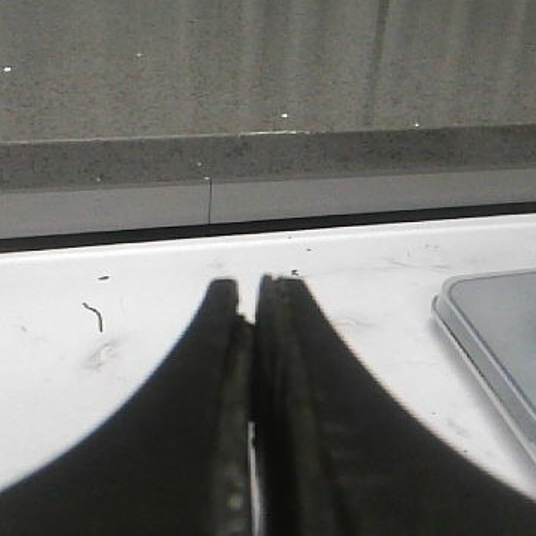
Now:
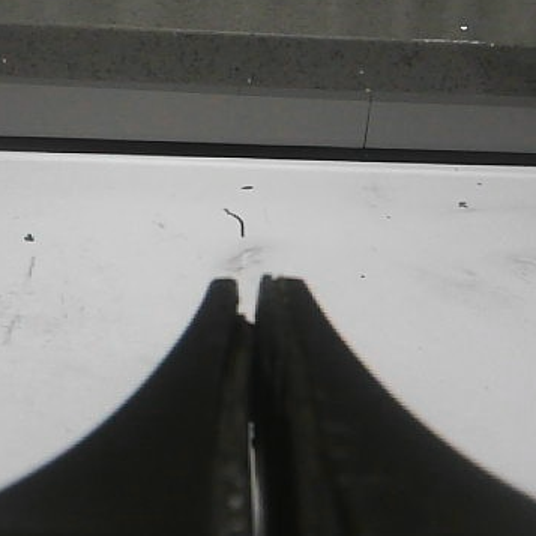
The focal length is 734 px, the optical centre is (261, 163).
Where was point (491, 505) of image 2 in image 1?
on the gripper
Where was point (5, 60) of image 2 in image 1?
out of view
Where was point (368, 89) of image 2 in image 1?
[206, 177]
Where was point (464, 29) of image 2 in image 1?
[285, 117]
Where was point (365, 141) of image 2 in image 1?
[209, 218]
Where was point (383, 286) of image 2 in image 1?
hidden
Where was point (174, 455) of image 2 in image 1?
on the gripper
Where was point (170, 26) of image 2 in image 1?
[19, 138]
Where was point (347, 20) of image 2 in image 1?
[183, 115]
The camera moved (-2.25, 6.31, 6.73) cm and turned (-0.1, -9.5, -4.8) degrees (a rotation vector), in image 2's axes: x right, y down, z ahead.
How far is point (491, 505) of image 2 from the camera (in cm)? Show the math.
Match in image 1: it moves with the camera, so can't triangulate
Depth ≈ 6.3 cm
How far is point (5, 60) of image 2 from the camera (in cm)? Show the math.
Match in image 1: out of view, so can't triangulate
Depth ≈ 50.9 cm
